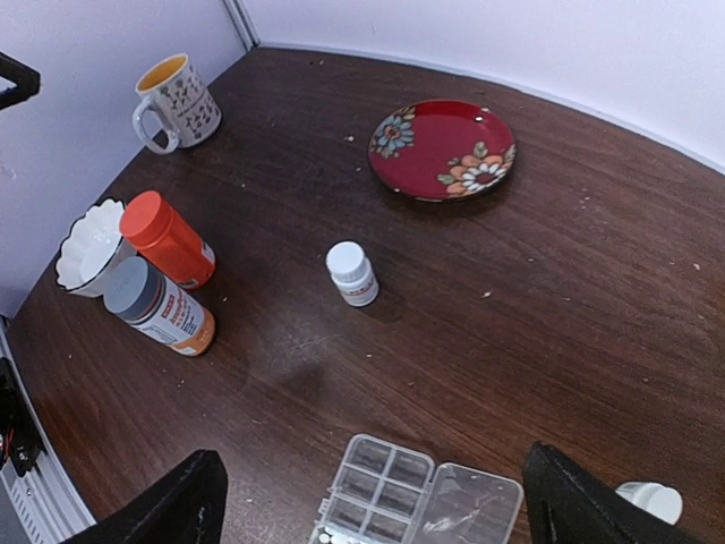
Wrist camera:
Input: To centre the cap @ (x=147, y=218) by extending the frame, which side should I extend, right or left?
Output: left
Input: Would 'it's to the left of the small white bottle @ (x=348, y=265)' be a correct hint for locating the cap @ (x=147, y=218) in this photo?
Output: yes
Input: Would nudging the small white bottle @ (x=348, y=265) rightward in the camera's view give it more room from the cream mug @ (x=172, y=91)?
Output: yes
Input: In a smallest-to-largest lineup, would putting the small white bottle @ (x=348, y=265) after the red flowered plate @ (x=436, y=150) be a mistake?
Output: yes
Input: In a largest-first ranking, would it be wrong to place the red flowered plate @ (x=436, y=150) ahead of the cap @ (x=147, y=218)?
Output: no
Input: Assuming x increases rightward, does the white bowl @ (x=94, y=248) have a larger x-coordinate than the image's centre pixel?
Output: no
